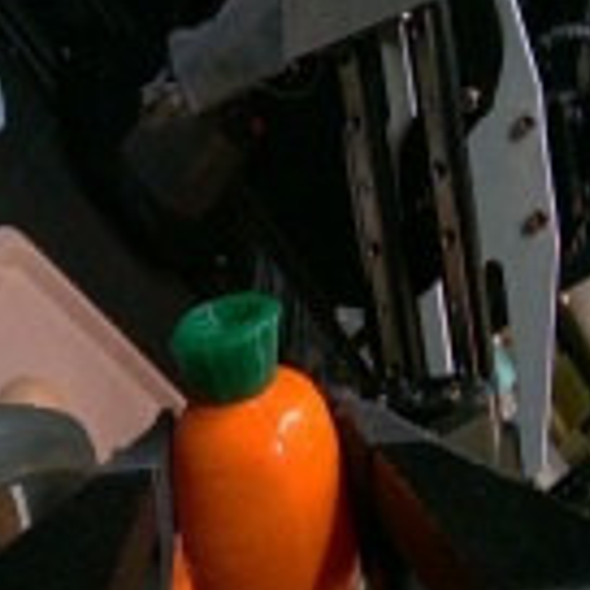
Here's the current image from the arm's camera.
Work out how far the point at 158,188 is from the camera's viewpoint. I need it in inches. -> It's 22.7 inches away.
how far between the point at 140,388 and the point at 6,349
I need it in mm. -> Best guess: 117 millimetres.
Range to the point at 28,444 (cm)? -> 23.3 centimetres or so.
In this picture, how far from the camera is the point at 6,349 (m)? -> About 0.406 metres from the camera.
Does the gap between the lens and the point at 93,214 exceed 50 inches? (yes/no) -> No.
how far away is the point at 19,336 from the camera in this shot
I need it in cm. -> 42.1 centimetres from the camera.
